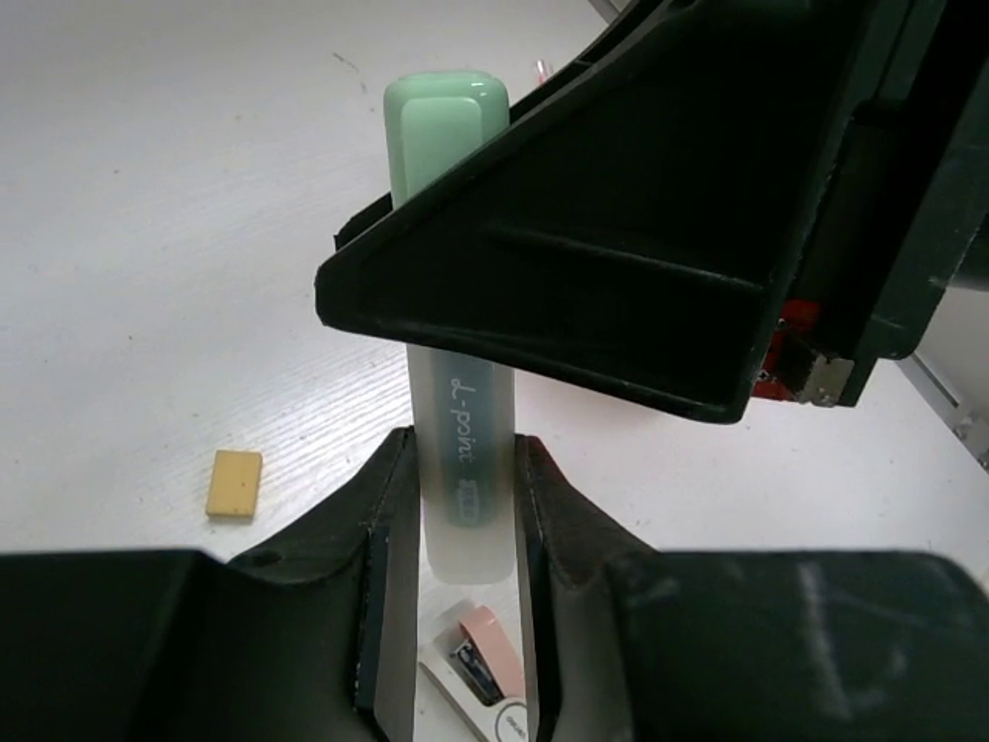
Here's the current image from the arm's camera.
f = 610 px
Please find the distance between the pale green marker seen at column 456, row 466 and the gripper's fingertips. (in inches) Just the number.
0.4
